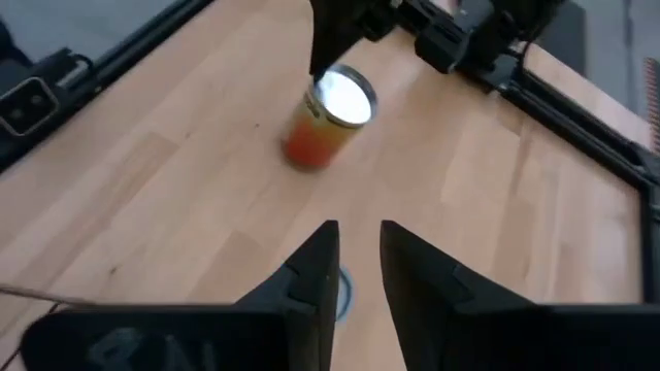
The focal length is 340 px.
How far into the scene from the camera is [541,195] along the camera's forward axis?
48.5 centimetres

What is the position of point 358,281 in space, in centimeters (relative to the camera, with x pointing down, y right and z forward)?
(10.0, 2.8, 34.5)

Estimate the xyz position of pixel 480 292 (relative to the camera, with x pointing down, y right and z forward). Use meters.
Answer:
(0.020, 0.028, 0.063)

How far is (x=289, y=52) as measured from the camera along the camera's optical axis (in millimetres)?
440

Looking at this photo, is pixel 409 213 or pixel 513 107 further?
pixel 513 107

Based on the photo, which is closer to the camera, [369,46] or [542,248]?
[542,248]

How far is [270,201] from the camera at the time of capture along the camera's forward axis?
1.146 ft

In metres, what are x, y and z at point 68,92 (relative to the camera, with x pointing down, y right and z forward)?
(-0.086, -0.244, 0.308)

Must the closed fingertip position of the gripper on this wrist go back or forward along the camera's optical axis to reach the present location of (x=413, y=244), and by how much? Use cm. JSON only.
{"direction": "back", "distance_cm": 2.3}

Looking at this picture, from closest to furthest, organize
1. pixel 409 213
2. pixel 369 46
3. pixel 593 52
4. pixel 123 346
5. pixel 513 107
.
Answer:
pixel 123 346 < pixel 409 213 < pixel 369 46 < pixel 513 107 < pixel 593 52

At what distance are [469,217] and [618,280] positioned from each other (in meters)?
0.249

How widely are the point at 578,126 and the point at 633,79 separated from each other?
2844mm

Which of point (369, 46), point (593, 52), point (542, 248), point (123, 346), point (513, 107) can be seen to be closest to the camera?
point (123, 346)

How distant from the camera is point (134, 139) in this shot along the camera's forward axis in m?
0.330

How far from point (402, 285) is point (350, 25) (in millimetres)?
237

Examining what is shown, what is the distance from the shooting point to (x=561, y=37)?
2.464 meters

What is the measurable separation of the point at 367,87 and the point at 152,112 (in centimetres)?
22.4

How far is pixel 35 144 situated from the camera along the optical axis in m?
0.299

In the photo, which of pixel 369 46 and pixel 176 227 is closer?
pixel 176 227

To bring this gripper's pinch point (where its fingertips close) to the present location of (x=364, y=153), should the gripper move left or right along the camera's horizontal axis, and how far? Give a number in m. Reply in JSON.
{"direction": "right", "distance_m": 0.031}

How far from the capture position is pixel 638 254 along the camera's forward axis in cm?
50.3

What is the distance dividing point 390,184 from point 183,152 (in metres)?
0.234

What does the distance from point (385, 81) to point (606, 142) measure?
0.409 meters

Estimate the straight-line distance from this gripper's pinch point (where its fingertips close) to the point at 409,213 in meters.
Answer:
0.302

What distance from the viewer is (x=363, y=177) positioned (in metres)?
0.398

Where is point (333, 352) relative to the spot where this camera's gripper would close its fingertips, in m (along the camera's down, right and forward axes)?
(0.138, -0.008, 0.201)

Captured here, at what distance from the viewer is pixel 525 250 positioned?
1.424ft
